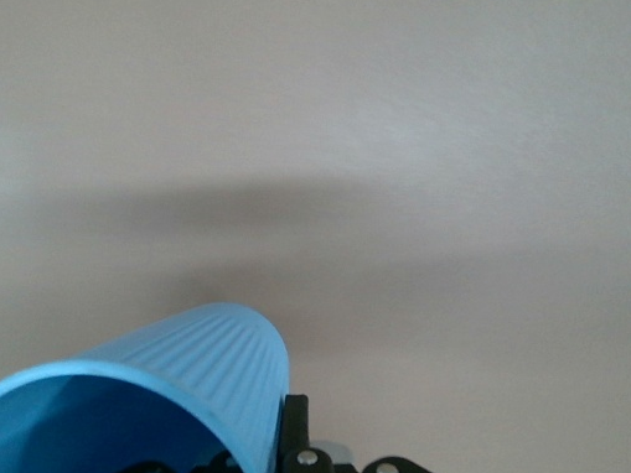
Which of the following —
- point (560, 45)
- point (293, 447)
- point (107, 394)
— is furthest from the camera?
point (560, 45)

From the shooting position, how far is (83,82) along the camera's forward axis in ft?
0.973

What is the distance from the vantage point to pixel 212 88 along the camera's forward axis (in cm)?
29.5

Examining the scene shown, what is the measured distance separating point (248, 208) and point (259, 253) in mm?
29

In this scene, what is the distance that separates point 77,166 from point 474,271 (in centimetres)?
26.2

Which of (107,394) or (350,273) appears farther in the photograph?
(350,273)

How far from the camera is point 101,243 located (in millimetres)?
311

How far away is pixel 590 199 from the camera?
29.7 cm

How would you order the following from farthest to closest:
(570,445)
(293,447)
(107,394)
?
(570,445)
(107,394)
(293,447)

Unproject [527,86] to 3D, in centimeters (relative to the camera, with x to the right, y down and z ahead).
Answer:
(12.7, -9.0, 28.9)

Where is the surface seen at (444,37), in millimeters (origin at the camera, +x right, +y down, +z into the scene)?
(77, -118, 286)

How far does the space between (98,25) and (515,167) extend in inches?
10.60

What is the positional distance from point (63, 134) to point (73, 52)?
5.0 cm

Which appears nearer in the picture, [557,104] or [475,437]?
[557,104]

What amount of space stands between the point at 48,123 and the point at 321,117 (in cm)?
17.2

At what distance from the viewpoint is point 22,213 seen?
31.0 cm

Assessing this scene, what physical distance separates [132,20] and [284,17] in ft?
0.304

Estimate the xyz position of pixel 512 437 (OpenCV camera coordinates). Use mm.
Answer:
(134, 137, 321)

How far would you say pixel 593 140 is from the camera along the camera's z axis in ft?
0.959

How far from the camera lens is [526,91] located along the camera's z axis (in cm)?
28.9

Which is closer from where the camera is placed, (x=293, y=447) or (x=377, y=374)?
(x=293, y=447)

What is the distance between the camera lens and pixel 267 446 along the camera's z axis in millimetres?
123

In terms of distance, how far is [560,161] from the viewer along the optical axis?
295 millimetres
